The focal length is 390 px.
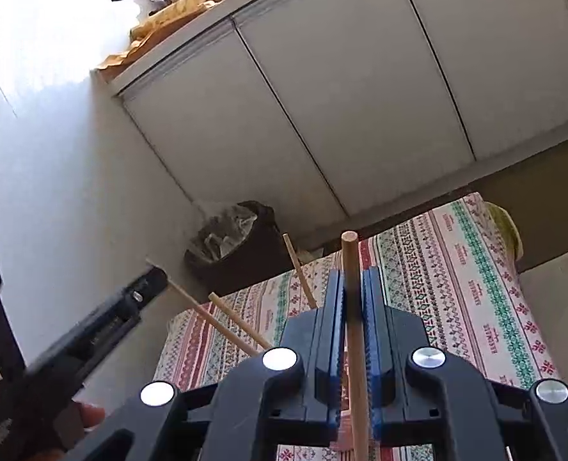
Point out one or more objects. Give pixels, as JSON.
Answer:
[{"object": "wooden chopstick", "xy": [354, 351]}]

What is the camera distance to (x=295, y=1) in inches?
31.44

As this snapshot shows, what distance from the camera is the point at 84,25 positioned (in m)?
0.928

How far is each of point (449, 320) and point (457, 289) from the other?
46 millimetres

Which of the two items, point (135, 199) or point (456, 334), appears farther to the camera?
point (135, 199)

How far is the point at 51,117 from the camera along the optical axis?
77.0 cm

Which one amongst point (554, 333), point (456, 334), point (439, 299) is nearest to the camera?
point (456, 334)

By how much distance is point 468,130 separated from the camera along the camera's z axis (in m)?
0.932

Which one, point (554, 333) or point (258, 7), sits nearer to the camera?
point (554, 333)

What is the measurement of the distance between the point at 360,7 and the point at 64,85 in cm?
74.4

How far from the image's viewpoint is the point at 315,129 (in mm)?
987

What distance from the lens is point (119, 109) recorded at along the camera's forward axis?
1000 mm

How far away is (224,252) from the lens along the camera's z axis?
108.4cm

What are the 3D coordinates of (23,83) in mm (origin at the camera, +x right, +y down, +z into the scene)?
(-606, -300, 705)

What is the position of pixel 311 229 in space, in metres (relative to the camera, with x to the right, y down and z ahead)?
(0.081, -0.002, 1.185)

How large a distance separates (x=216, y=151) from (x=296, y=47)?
0.359 meters

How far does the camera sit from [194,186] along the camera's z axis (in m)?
1.140

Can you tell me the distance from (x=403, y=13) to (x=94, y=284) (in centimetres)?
90.7
